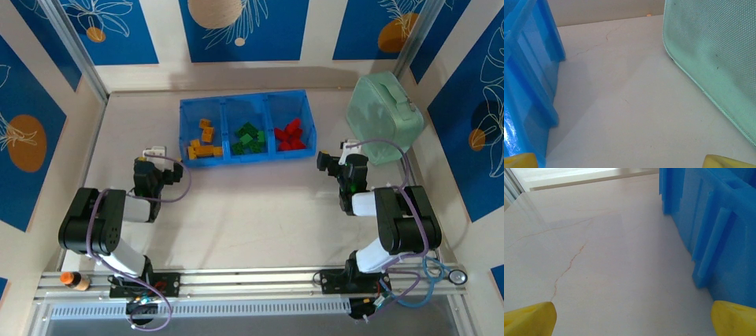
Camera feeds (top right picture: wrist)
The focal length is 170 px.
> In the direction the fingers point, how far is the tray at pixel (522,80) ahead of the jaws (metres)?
Roughly 0.060 metres.
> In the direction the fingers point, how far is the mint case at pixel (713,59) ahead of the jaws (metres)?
Roughly 0.112 metres.
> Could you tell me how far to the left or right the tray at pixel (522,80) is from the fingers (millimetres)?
80 millimetres left.
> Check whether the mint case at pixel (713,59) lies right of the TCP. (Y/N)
Y.
